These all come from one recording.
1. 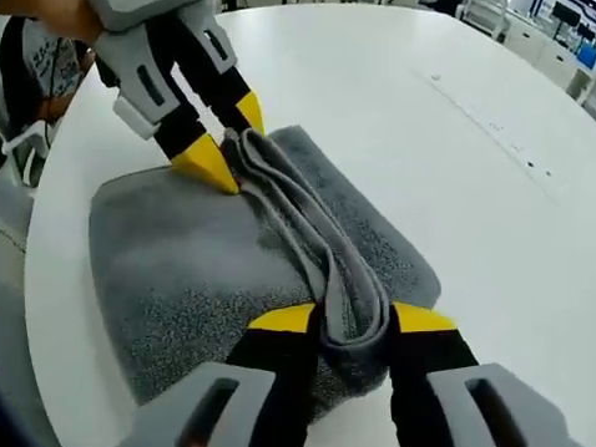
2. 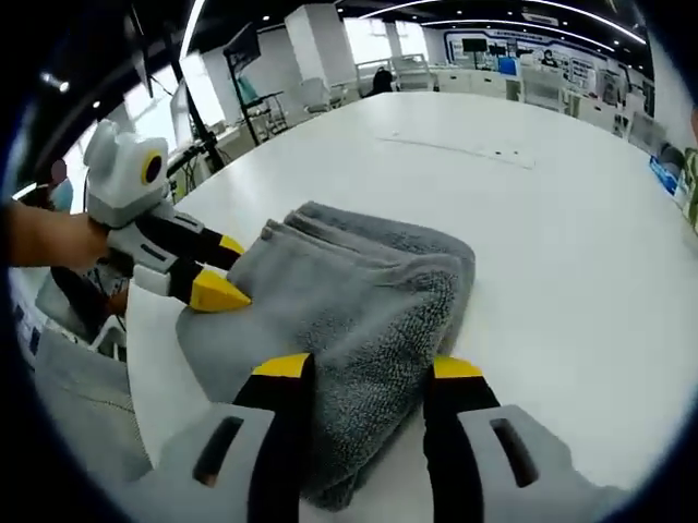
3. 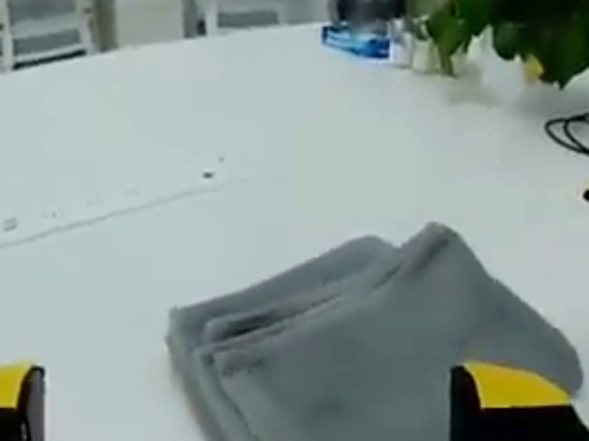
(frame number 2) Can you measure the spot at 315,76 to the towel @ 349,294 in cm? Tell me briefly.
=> About 449.4 cm.
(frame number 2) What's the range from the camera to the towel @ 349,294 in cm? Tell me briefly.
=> Close to 13.1 cm.
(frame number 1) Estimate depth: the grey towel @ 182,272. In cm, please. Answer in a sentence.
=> The depth is 13.9 cm.
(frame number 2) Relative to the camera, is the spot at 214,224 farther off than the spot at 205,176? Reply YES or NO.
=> NO
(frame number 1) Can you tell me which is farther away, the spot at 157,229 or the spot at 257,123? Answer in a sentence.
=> The spot at 257,123 is the farther one.
